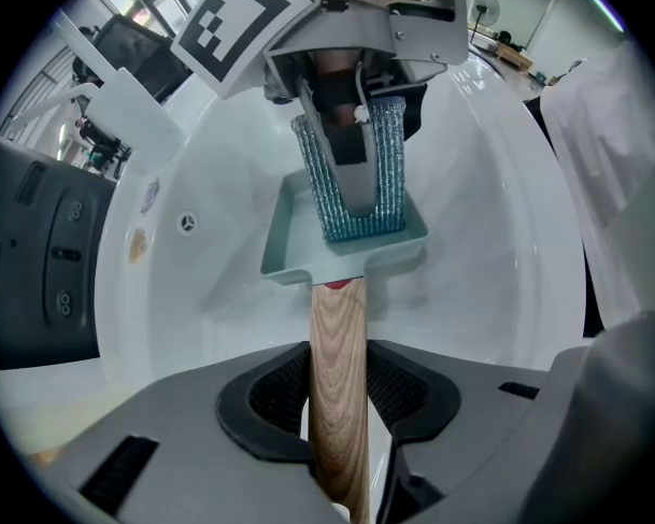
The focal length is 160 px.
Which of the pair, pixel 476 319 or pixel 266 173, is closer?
pixel 476 319

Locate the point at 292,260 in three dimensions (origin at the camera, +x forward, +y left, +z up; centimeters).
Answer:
(19.3, 4.2, 0.1)

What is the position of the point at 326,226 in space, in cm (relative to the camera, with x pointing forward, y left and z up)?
(15.5, 0.1, 3.4)

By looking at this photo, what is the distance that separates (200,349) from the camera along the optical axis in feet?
0.477

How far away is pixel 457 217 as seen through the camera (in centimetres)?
16.9

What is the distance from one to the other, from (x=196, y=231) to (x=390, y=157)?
207 millimetres

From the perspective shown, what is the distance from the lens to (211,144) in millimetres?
152

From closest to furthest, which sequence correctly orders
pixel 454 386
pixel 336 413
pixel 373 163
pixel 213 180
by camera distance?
1. pixel 454 386
2. pixel 336 413
3. pixel 373 163
4. pixel 213 180

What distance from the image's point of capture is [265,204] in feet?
0.831

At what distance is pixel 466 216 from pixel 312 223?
0.671 feet

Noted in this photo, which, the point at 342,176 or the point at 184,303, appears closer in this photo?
the point at 342,176

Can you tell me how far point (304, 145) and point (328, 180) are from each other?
1.32 inches

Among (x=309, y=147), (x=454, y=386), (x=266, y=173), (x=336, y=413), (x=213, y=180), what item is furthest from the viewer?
(x=266, y=173)

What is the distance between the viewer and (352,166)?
0.294 feet

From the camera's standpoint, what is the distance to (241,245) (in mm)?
223

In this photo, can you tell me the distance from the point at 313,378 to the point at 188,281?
0.166 m

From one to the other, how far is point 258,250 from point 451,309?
257 millimetres

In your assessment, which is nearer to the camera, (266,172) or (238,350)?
(238,350)

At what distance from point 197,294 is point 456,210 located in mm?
334

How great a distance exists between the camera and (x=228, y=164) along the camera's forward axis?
18.5cm

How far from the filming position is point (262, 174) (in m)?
0.248

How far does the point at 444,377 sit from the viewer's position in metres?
0.044

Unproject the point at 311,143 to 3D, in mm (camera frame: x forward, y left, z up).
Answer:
(110, 13, 92)
